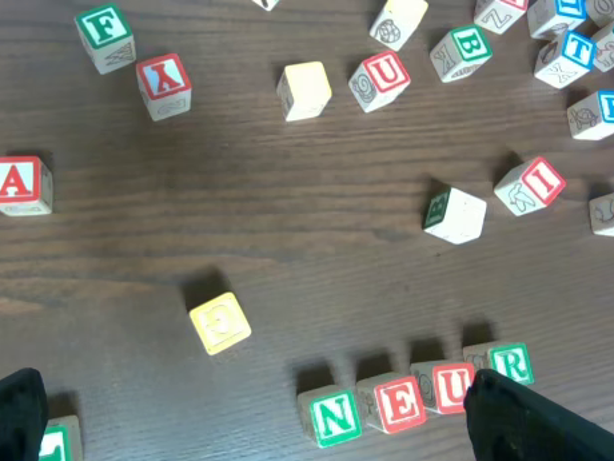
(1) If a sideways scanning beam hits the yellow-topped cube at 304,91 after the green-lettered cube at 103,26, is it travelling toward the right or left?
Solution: right
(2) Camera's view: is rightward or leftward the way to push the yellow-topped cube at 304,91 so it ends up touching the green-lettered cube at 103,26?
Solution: leftward
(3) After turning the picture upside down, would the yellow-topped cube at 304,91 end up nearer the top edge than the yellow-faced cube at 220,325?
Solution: no
